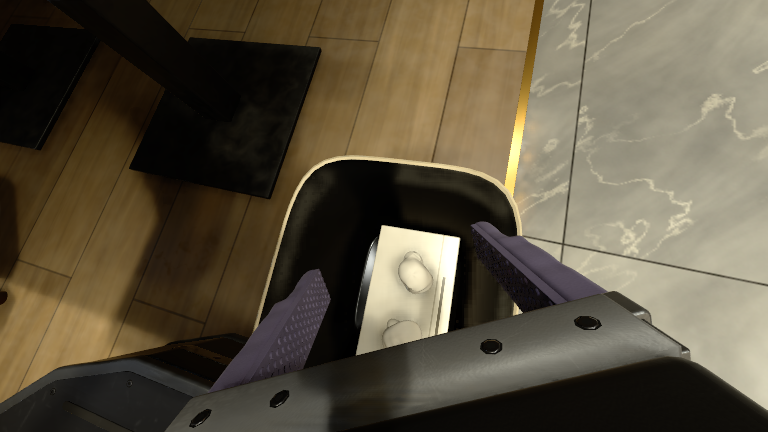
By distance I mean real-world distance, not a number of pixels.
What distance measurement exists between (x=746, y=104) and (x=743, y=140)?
78mm

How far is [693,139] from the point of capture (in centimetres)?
53.6

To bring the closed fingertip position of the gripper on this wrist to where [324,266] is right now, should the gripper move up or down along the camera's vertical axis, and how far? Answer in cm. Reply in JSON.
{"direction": "down", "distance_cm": 4.1}

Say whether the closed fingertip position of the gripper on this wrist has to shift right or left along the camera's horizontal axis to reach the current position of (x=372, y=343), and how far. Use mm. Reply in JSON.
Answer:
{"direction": "left", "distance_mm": 23}

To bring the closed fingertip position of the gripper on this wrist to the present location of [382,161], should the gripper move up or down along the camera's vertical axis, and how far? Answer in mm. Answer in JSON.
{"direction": "up", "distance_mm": 90}

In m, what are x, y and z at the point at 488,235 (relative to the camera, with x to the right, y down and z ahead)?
(0.056, 0.010, 0.150)

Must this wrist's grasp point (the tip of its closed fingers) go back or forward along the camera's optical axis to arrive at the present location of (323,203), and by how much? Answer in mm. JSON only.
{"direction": "forward", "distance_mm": 174}

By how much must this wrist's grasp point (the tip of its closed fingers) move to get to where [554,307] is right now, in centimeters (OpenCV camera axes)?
(3.2, -0.9, -11.6)

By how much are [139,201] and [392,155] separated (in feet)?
2.15

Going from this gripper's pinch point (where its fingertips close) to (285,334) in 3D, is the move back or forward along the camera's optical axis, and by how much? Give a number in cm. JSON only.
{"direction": "back", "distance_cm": 6.0}

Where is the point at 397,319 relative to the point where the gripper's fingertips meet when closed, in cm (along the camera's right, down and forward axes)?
(0.7, 9.1, 14.6)

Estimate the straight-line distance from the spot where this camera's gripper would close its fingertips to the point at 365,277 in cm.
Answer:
39.9

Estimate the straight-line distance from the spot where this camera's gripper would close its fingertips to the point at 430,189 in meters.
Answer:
0.17

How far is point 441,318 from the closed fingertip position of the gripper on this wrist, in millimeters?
173

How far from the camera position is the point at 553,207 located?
54.7 centimetres

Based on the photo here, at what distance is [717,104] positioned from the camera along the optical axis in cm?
54.4

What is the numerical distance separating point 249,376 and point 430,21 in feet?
2.73

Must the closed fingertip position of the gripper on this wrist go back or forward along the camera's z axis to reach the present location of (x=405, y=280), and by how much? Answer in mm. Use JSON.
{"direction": "forward", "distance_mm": 129}

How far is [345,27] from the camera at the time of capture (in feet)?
2.44

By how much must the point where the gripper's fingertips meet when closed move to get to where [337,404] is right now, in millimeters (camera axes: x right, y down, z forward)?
(-19, 9, -124)
